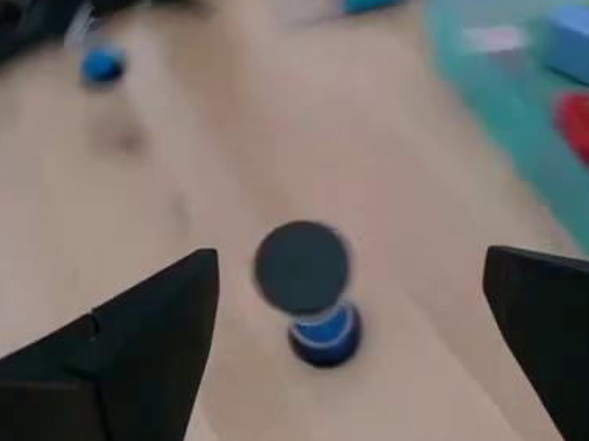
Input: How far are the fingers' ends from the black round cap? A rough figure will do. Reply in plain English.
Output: The fingertips are 13 centimeters from the black round cap.
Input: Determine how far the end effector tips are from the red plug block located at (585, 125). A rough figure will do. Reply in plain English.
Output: About 26 centimeters straight-line.
